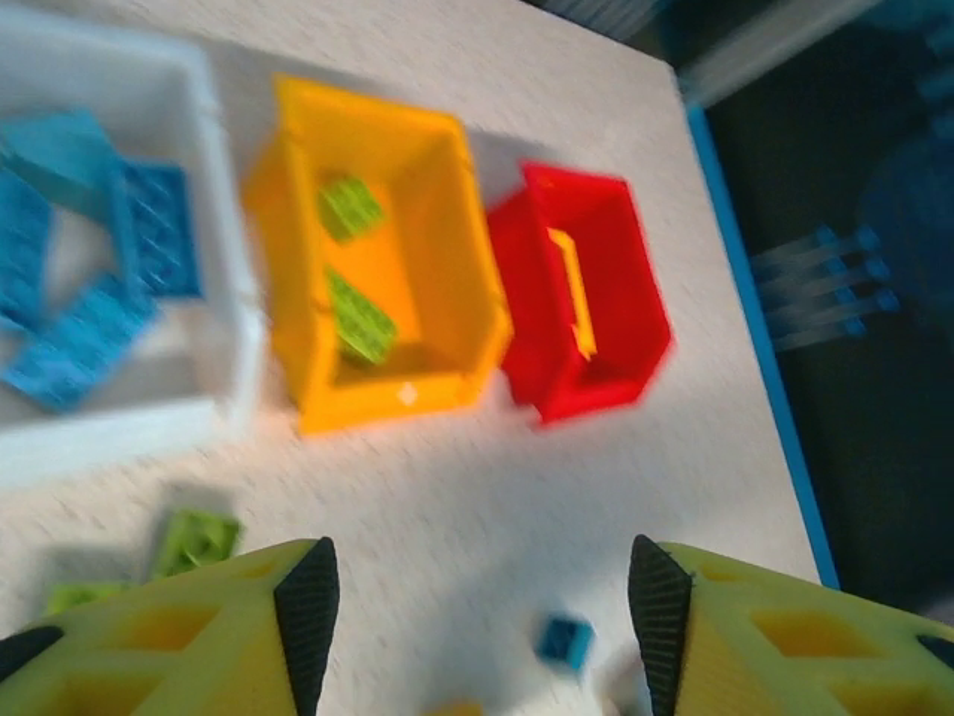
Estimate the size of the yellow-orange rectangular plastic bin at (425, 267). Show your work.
True span ≈ 18.3 cm
Opposite edges: (342, 90), (407, 414)
Span in the image = √((407 − 342)² + (414 − 90)²) = 330 px
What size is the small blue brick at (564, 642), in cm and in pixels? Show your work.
True span ≈ 3.1 cm
Opposite edges: (556, 666), (573, 620)
Span in the image = √((573 − 556)² + (666 − 620)²) = 49 px
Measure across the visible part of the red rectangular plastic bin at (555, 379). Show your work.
True span ≈ 18.0 cm
Opposite edges: (541, 165), (601, 407)
Span in the image = √((601 − 541)² + (407 − 165)²) = 249 px
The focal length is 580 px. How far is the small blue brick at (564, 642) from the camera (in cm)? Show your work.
Depth = focal length × true span / span in the image = 580 × 3.1 / 49 = 36.7 cm
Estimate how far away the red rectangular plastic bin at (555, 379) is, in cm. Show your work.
Depth = focal length × true span / span in the image = 580 × 18.0 / 249 = 41.9 cm
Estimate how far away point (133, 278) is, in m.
0.26
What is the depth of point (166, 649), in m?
0.07
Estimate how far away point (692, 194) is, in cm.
69.5
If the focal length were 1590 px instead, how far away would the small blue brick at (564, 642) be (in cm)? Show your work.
Depth = focal length × true span / span in the image = 1590 × 3.1 / 49 = 100.6 cm
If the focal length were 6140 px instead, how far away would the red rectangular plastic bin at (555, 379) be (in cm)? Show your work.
Depth = focal length × true span / span in the image = 6140 × 18.0 / 249 = 443.9 cm
